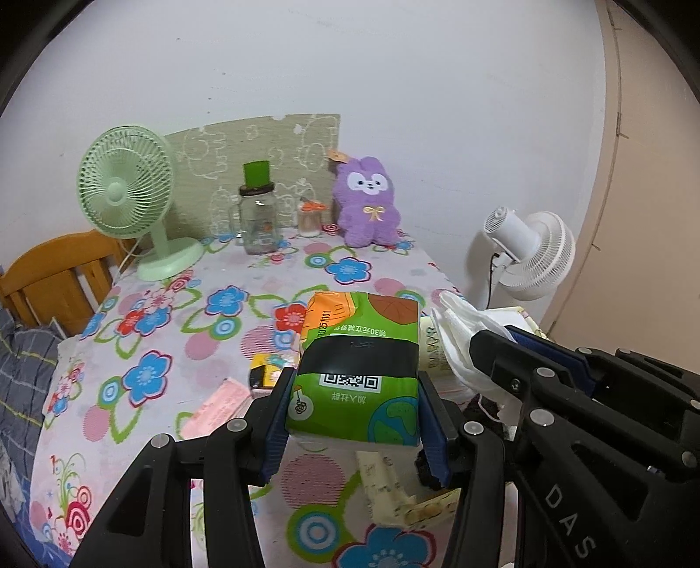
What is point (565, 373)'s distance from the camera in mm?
70

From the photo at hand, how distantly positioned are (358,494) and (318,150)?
63.8 centimetres

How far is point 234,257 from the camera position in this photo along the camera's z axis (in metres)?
0.51

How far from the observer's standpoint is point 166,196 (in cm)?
35.4

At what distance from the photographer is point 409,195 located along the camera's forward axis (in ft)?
2.18

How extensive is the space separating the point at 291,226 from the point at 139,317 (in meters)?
0.41

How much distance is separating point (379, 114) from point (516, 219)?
43.6 centimetres

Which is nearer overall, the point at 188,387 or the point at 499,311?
the point at 499,311

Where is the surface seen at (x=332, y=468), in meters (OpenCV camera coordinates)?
(-0.019, 0.149, 0.214)

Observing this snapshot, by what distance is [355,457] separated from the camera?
0.22 m

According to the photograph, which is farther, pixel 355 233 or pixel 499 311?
pixel 355 233

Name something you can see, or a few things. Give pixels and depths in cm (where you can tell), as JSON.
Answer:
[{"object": "wooden chair", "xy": [57, 279]}, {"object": "green tissue pack", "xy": [358, 355], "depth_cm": 10.6}, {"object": "green lid", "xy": [257, 174], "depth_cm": 43.6}, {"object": "white fan", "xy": [534, 254], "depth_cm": 60.9}, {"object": "pink packet", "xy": [219, 407], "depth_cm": 24.4}, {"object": "small bottle", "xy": [309, 218], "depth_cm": 56.1}]

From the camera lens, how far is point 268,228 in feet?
1.62

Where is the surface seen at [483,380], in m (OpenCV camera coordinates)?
(0.066, 0.038, 0.121)

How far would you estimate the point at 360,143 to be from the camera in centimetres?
55.6

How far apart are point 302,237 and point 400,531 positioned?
1.856ft

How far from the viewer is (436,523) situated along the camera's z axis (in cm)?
10.6

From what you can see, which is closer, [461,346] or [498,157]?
[461,346]
